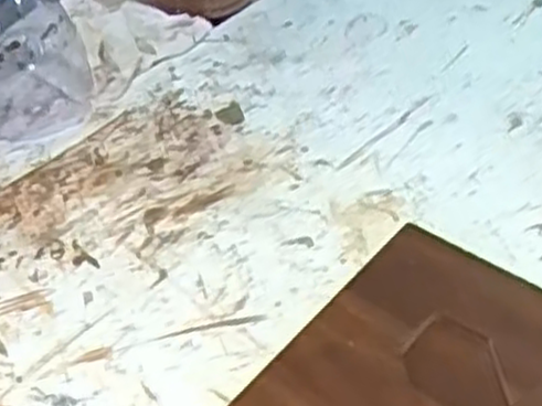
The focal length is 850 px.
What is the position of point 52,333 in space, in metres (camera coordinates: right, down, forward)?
(-0.131, 0.079, 0.502)

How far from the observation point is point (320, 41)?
2.372ft

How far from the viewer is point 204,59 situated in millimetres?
703

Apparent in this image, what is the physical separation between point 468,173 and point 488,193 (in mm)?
22

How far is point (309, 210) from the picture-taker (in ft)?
1.891

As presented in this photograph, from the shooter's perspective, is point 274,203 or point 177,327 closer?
point 177,327

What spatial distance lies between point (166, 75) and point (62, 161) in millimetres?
126

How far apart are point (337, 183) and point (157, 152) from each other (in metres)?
0.133

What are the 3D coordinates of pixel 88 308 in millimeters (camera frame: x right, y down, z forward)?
(-112, 65, 516)

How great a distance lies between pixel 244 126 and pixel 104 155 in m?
0.107

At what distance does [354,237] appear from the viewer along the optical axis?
1.821 ft

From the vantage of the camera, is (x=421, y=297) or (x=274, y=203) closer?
(x=421, y=297)

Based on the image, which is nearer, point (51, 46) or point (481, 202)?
point (481, 202)

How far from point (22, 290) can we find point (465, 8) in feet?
1.458

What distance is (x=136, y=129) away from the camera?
0.637m

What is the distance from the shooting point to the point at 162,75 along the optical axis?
686 mm

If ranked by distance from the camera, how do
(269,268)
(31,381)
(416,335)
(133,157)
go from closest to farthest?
1. (416,335)
2. (31,381)
3. (269,268)
4. (133,157)

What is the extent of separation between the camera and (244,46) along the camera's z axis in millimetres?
718

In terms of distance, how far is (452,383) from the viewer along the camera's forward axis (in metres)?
0.399

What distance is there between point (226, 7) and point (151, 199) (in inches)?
9.15

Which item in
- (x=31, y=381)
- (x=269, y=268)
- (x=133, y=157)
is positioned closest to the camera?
(x=31, y=381)

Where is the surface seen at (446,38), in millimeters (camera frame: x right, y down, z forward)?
(144, -136, 720)

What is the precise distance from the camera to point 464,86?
0.670m
